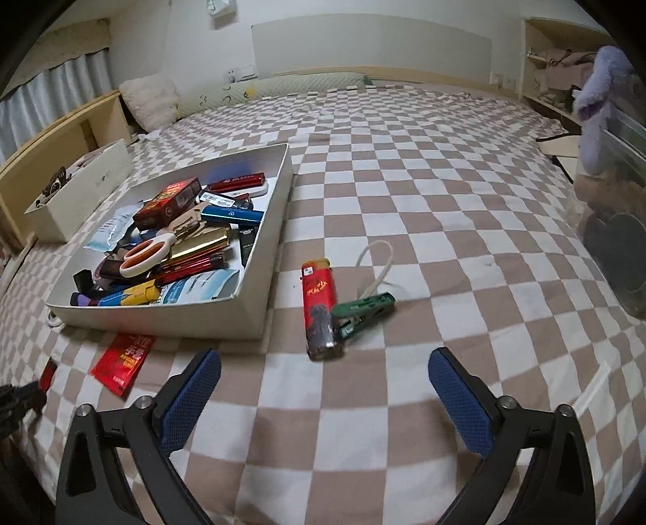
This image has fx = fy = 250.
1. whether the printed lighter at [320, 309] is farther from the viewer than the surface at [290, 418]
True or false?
true
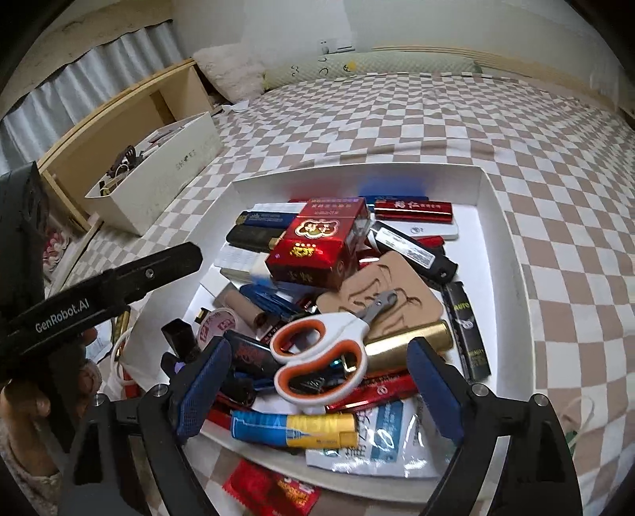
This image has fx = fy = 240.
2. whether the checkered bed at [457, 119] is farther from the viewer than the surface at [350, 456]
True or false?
true
